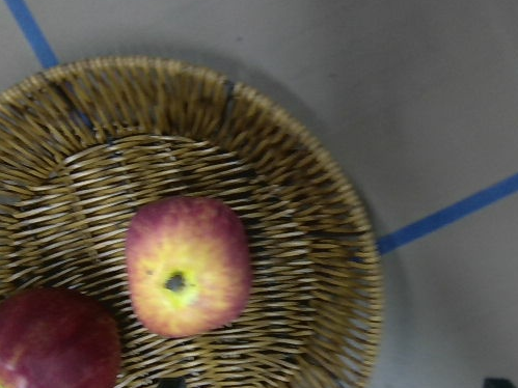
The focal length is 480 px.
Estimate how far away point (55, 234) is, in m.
0.278
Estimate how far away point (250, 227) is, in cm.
27.9
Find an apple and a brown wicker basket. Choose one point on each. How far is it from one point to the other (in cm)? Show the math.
Apple: at (185, 246), depth ≈ 21.8 cm
Brown wicker basket: at (92, 139), depth ≈ 26.5 cm
Gap in the image plane ≈ 8.4 cm
Depth gap = 26.5 - 21.8 = 4.7 cm
Distance = √(gap in the image plane² + depth gap²) = √(8.4² + 4.7²) = 9.6 cm
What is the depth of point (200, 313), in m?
0.224
